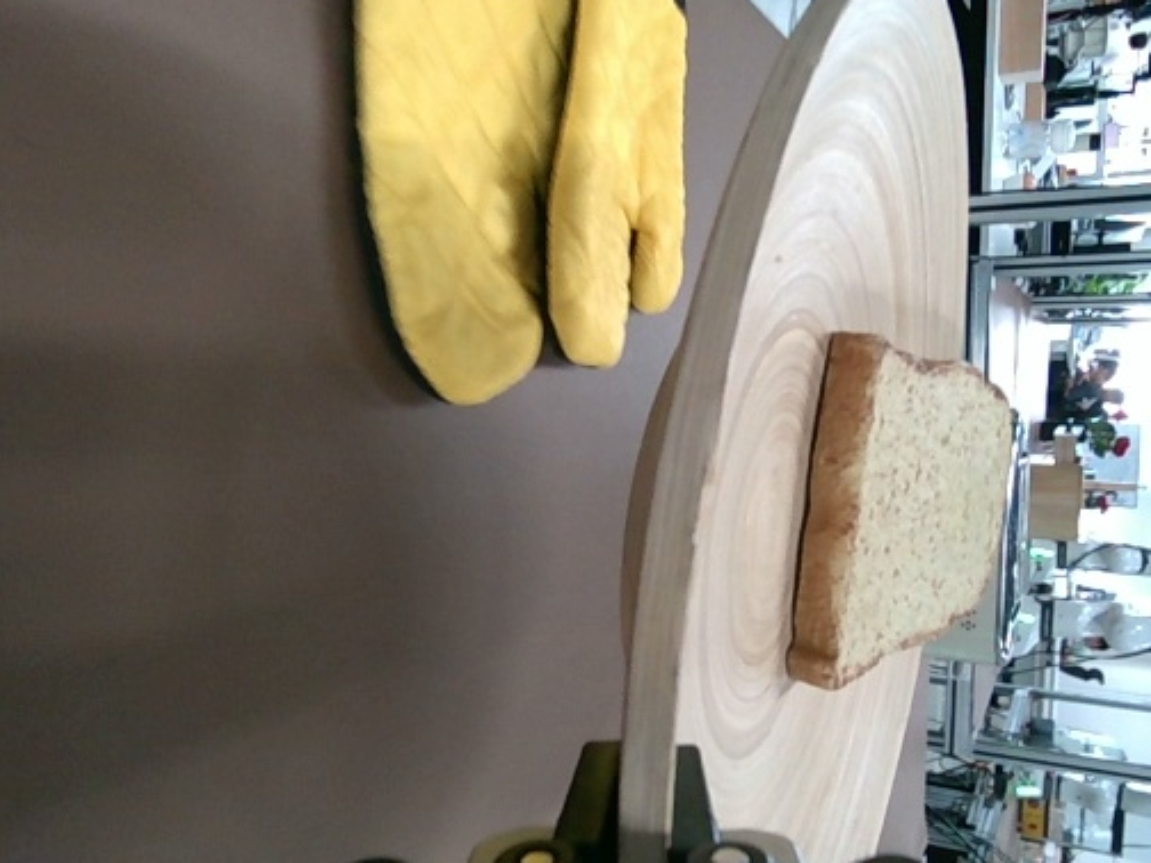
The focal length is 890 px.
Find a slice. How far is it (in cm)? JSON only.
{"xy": [912, 437], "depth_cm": 27.5}
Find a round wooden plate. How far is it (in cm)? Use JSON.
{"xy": [841, 220], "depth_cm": 24.0}
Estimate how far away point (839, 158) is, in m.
0.224
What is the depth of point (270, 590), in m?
0.290
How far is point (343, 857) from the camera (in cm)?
32.4
